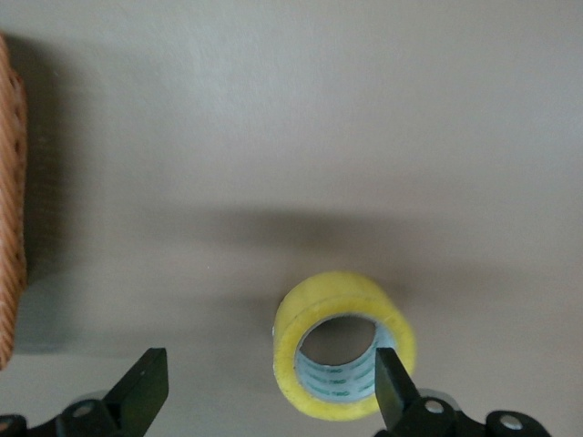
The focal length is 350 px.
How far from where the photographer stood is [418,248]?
296mm

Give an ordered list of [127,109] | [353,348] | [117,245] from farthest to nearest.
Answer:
[353,348] > [117,245] > [127,109]

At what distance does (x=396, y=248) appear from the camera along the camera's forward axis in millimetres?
295

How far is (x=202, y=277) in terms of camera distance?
0.944 feet

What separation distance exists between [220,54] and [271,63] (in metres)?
0.04

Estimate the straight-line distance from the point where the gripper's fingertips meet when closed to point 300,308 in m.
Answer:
0.09

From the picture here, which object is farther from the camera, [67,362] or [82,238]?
[67,362]

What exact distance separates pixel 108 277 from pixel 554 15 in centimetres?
39.7

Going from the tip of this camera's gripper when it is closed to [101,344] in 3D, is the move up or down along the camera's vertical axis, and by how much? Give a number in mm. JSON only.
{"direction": "down", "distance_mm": 40}

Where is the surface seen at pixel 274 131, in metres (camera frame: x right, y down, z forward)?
(-0.015, -0.069, 0.268)

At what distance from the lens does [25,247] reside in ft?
0.87

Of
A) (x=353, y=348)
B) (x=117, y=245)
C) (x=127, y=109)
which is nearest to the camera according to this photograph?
(x=127, y=109)

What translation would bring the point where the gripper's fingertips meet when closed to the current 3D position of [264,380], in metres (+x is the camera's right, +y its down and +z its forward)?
(-0.016, 0.078, 0.148)

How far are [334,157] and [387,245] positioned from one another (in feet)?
0.28

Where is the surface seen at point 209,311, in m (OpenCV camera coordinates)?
(-0.071, 0.075, 0.295)

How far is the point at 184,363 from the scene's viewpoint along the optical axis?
0.995 ft

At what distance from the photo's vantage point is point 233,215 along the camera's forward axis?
0.28 m

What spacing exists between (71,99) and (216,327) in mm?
205

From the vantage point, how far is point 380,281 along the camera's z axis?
0.985ft

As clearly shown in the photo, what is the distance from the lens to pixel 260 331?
0.992 ft

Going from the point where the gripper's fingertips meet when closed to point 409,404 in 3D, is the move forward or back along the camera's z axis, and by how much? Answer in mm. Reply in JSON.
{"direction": "back", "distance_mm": 54}

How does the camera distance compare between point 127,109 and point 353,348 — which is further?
point 353,348

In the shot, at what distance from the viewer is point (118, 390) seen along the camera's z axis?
0.12 m

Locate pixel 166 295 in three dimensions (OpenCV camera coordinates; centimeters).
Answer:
(-10.5, 6.0, 28.8)

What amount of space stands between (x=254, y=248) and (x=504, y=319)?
0.23 meters

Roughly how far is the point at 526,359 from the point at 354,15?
33.7 centimetres

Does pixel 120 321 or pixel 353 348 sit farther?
pixel 353 348
